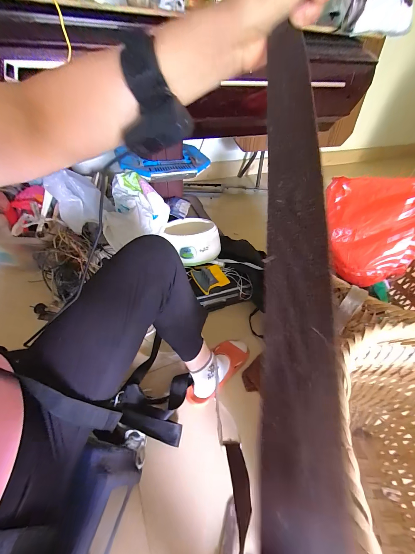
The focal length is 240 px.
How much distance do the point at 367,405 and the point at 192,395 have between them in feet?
1.497

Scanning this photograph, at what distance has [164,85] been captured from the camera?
228 mm

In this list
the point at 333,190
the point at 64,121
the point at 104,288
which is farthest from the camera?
the point at 333,190

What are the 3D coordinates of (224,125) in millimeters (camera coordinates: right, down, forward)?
(42, -368, 577)

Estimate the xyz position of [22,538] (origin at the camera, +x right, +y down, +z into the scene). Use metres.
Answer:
(-0.203, 0.286, 0.260)

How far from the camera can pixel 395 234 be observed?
579 millimetres

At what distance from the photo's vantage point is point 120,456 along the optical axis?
20.23 inches

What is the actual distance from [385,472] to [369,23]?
103.7 centimetres

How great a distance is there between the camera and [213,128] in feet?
1.900

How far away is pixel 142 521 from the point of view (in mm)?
538

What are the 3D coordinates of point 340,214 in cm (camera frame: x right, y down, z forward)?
(37.6, -17.7, 67.2)

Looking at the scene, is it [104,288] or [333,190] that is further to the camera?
[333,190]

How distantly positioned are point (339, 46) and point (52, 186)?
889mm

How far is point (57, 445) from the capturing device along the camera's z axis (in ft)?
1.157

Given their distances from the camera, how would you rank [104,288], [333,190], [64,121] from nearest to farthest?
[64,121] → [104,288] → [333,190]

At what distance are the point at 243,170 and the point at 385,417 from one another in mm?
1575

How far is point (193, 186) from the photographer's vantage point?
4.963ft

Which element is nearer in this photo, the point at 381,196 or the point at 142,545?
the point at 142,545

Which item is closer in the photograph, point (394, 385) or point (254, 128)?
point (394, 385)

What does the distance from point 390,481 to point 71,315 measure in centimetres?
81.3

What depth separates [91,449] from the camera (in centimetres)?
44.5

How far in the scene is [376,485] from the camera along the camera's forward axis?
1.845 feet

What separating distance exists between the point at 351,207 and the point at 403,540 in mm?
766
